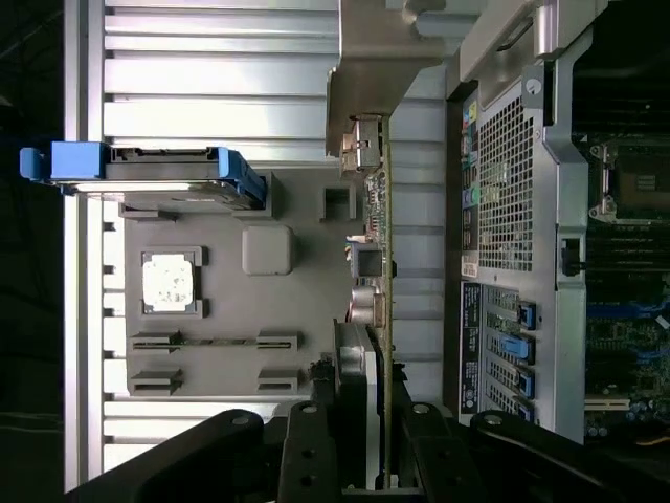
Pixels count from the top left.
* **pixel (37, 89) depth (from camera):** 1.202 meters
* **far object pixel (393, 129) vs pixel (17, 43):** Pixel (17, 43)
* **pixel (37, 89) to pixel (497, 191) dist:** 1.416 meters
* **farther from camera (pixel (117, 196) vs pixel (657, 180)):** Pixel (657, 180)
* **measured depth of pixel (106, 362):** 0.384 meters
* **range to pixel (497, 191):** 0.295 meters
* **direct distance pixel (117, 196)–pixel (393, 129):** 0.242 meters
